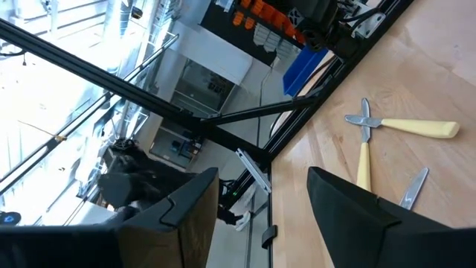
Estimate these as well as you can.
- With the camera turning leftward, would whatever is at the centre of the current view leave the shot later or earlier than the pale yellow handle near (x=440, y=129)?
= later
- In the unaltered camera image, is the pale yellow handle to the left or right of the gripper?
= right
